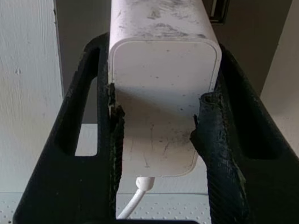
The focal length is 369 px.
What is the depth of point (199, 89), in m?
0.102
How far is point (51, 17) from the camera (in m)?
0.147
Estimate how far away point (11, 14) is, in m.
0.146
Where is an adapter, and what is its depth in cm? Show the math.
Location: (160, 24)
Opposite edges: (108, 76), (217, 76)
Apparent span = 217 - 108 = 109 px
Actual span ≈ 2.9 cm
Depth = focal length · actual span / apparent span = 369 · 2.9 / 109 = 9.8 cm
